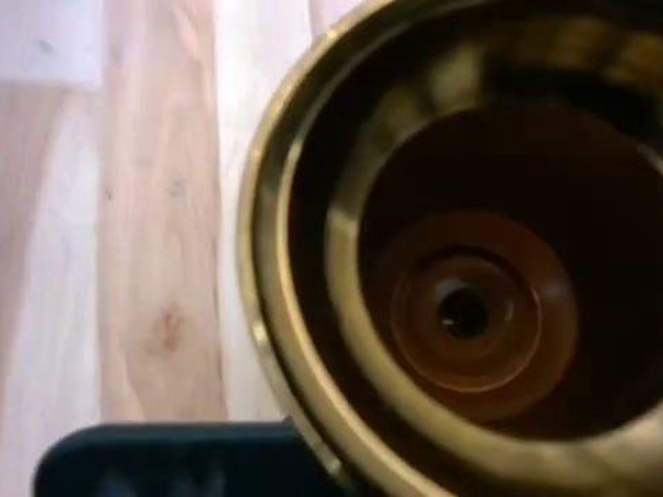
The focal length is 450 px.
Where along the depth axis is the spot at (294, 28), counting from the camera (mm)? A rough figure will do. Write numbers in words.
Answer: Two hundred five millimetres.
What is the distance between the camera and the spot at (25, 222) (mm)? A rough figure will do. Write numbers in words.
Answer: One hundred sixty-two millimetres.
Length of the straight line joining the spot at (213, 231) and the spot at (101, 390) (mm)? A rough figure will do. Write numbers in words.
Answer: Sixty-five millimetres.
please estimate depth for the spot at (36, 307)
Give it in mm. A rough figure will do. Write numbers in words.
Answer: One hundred fifty-six millimetres.
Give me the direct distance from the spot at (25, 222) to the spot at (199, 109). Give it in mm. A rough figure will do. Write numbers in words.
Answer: Seventy-three millimetres.
